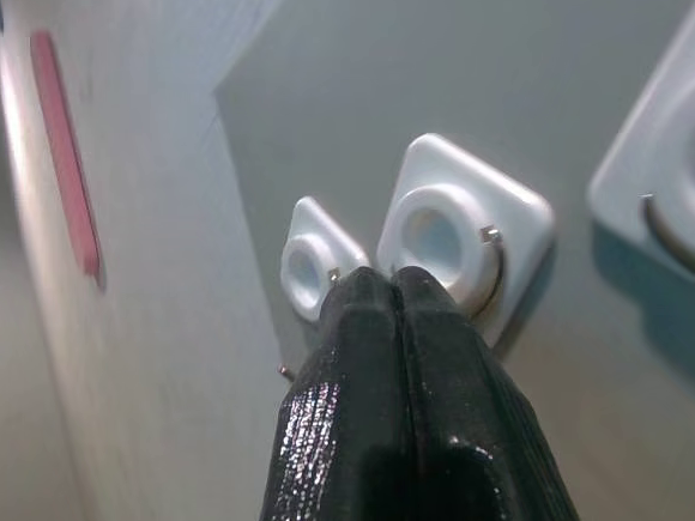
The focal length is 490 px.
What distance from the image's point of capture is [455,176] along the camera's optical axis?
0.11 meters

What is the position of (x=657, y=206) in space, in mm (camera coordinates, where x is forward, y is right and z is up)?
(72, 47, 8)

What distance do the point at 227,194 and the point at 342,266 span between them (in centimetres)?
9.7

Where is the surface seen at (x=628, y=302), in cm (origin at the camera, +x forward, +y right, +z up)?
(8.3, 4.9, -0.7)

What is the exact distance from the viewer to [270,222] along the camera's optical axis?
0.19 m

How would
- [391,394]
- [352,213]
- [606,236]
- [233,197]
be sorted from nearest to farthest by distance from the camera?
[391,394] → [606,236] → [352,213] → [233,197]

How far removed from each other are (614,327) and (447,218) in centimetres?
3.9

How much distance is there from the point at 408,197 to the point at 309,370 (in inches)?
2.25

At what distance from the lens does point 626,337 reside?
0.08 m

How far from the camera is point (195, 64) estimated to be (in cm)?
22.6

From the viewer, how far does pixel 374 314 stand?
0.07m

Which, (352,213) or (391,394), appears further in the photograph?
(352,213)

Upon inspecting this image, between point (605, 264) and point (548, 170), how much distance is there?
0.066 feet

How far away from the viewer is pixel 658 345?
0.263ft

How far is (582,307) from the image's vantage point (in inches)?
3.54

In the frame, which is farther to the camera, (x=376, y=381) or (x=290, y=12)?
(x=290, y=12)

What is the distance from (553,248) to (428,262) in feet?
0.10

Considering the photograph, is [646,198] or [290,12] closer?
[646,198]

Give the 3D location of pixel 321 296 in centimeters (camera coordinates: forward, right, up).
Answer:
(15.2, -0.8, -1.1)

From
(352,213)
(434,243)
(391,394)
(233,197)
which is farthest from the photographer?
(233,197)

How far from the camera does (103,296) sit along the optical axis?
0.52 metres

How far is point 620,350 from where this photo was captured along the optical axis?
85 mm

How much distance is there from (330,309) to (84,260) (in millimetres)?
525
